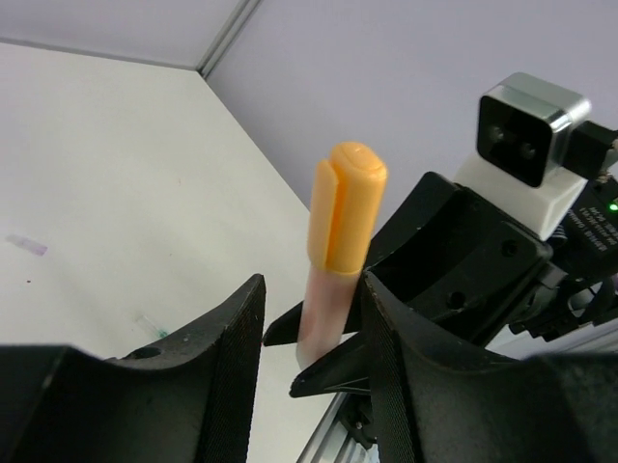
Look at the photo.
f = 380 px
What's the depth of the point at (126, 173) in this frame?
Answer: ~554 millimetres
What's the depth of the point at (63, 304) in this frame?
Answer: ~389 millimetres
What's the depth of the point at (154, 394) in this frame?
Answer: ~49 millimetres
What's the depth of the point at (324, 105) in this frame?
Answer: ~853 millimetres
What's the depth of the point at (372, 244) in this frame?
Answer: ~200 millimetres
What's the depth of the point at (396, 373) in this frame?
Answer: ~79 millimetres
